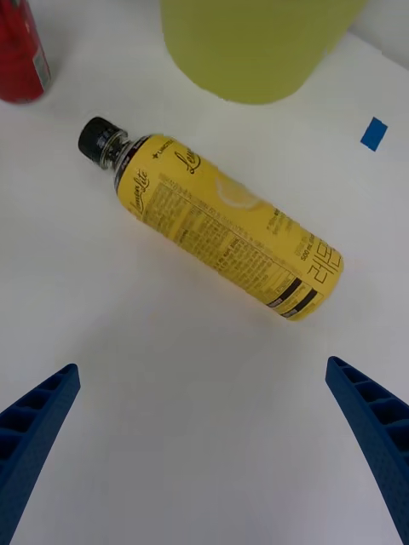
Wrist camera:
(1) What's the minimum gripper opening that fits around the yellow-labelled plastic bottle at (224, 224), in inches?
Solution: 2.3 in
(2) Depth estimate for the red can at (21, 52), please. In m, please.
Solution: 0.232 m
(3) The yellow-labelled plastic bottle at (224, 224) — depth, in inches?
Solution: 8.7 in
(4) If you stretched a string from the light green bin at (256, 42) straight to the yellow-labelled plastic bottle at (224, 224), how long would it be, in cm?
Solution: 14.5 cm
